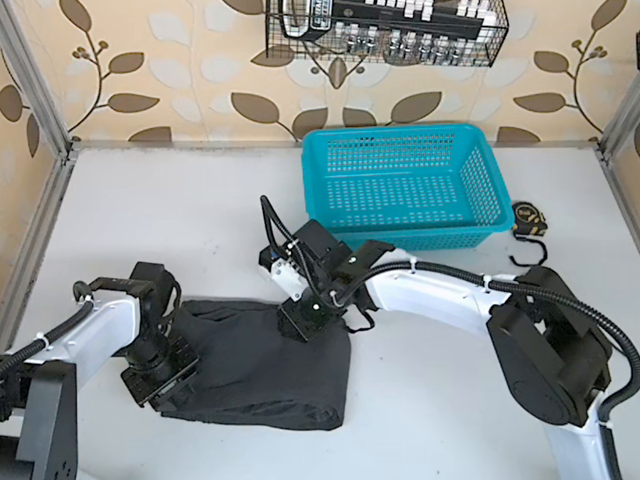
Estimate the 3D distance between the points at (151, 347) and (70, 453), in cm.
26.4
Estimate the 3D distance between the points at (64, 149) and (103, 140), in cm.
8.4
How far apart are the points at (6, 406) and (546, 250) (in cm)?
90.9
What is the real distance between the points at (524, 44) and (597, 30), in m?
0.13
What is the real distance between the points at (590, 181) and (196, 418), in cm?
90.4
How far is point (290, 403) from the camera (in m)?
0.81
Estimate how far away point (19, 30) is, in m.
1.04
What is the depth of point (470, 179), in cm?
111.5
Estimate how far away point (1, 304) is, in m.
1.05
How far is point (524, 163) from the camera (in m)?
1.23
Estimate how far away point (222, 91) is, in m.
1.16
